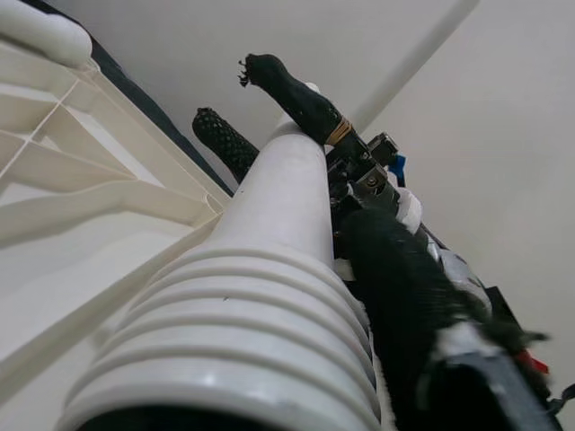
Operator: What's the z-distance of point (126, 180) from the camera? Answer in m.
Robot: 0.297 m
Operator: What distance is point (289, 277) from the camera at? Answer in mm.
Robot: 77 mm
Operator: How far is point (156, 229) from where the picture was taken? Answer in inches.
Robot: 12.8 in
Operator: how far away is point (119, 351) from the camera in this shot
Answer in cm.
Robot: 6.5 cm
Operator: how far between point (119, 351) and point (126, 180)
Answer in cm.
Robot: 25.9 cm
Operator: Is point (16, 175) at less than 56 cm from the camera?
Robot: Yes
